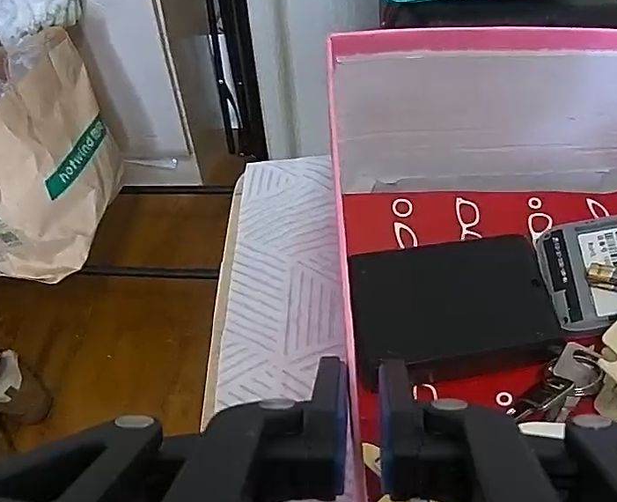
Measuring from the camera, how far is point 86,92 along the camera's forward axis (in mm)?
1071

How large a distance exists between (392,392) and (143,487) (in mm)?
56

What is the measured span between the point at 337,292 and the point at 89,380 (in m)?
0.916

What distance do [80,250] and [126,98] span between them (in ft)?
1.177

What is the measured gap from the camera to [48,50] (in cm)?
98.2

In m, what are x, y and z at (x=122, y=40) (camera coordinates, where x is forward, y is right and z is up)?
(1.176, -0.359, 0.395)

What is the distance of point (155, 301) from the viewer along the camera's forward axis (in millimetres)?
1210

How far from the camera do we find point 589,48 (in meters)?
0.291

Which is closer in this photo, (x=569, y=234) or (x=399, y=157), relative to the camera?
(x=569, y=234)

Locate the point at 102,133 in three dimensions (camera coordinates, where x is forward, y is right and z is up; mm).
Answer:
(1113, -367, 205)

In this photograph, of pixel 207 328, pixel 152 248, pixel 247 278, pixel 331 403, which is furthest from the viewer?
pixel 152 248

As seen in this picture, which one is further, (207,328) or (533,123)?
(207,328)

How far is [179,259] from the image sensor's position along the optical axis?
1.249 meters

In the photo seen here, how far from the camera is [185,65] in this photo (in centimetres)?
125.1

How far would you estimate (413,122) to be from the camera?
1.059 feet

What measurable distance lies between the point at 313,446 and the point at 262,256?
239 millimetres

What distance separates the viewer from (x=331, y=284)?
12.44 inches

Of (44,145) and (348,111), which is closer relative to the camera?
(348,111)

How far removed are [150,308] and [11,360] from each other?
27.9 cm

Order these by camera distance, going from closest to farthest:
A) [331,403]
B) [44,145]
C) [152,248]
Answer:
[331,403] → [44,145] → [152,248]

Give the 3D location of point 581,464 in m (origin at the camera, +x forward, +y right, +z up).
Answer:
(0.086, 0.039, -0.031)

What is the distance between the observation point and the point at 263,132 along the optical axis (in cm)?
122.5

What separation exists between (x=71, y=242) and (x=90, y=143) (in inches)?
6.73
